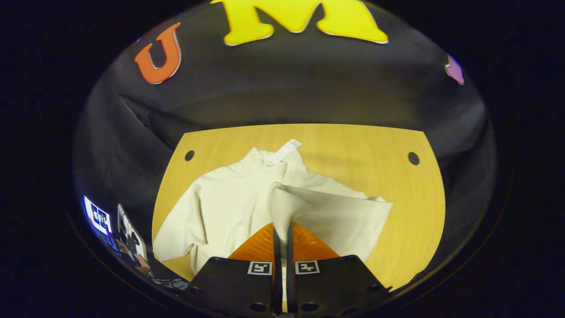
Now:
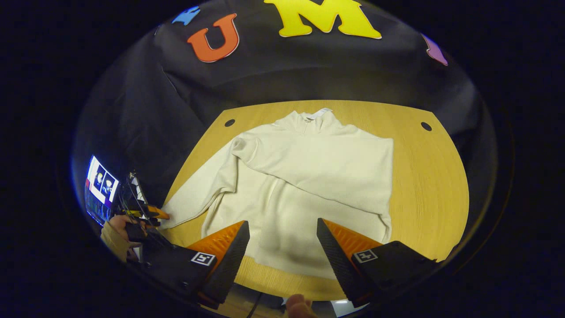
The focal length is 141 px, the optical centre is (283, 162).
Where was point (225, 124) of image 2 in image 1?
[185, 157]
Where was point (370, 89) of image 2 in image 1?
[353, 112]
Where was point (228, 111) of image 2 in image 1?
[188, 137]
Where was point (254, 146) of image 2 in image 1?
[214, 196]
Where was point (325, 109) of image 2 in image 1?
[293, 142]
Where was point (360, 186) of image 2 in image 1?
hidden
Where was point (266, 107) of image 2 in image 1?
[227, 133]
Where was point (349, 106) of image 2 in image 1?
[324, 135]
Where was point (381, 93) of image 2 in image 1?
[367, 116]
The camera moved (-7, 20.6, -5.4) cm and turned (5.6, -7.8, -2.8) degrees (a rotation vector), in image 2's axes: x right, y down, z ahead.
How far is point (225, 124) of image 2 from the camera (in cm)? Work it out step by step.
In image 1: (185, 157)
Lens distortion: too large to triangulate
Estimated depth ≈ 64.0 cm
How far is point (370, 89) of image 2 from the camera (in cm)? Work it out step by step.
In image 1: (353, 112)
Lens distortion: too large to triangulate
Estimated depth ≈ 42.5 cm
